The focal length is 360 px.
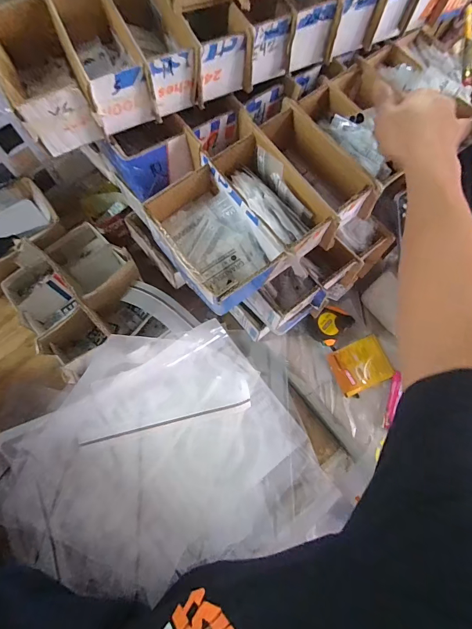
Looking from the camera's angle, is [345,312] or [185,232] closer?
[185,232]

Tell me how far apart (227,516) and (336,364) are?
1.102 feet

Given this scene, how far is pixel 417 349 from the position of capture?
325 millimetres

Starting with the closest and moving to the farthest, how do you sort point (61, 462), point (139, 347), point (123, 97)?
point (123, 97) → point (139, 347) → point (61, 462)

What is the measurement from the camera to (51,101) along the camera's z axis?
37.0cm

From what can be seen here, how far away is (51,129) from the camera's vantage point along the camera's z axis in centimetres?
39.8

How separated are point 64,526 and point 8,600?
11.6cm

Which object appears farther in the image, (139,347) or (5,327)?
(5,327)

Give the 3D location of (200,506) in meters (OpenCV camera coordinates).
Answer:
(-0.063, 0.340, 0.643)

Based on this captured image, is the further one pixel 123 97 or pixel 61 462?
pixel 61 462

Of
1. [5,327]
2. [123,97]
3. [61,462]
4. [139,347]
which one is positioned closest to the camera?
[123,97]

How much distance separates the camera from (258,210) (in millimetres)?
423

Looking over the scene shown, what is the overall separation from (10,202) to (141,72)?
527mm

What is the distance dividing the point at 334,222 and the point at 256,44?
225mm

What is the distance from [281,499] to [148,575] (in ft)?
0.841

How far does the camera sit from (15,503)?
644 millimetres

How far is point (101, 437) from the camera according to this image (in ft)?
2.202

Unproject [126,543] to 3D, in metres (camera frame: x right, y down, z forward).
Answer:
(-0.188, 0.394, 0.628)

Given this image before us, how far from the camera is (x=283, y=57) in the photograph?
1.484 feet

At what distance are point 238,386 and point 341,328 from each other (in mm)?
225

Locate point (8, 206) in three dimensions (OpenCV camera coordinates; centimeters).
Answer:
(-47.6, -22.7, 76.1)

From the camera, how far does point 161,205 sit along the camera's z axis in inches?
17.70

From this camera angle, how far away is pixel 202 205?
47.6 centimetres
